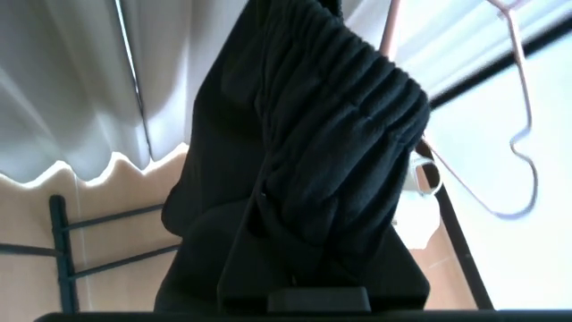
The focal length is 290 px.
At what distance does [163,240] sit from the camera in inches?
44.94

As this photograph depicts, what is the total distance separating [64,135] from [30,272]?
53.2 cm

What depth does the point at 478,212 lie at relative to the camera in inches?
58.31

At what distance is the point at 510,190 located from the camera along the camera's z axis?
52.53 inches

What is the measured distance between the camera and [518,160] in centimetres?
128.9

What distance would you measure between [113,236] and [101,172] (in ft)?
0.830

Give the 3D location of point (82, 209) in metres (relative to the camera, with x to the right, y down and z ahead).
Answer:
(-0.747, 0.183, 1.083)

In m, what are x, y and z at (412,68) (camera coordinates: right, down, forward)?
(0.487, -0.348, 1.094)

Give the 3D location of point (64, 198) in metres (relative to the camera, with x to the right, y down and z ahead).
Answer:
(-0.809, 0.139, 1.075)

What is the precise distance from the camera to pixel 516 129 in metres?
1.277

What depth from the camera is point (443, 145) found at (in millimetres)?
1610

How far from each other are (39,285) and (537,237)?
194.9 centimetres

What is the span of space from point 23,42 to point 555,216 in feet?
5.809

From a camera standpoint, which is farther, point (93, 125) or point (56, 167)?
point (56, 167)

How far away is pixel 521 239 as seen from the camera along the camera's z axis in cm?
132.0

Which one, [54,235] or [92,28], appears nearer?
[92,28]

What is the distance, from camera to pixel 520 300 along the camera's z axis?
4.450 feet

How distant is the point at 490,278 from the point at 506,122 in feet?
2.616

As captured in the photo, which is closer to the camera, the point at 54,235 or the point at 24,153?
the point at 24,153

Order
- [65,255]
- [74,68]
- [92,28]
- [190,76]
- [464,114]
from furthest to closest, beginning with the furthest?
[464,114], [65,255], [190,76], [74,68], [92,28]

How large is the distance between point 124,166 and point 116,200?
14.1 centimetres

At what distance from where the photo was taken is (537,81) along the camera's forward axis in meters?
1.190

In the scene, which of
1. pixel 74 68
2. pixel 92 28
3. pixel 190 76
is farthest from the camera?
pixel 190 76
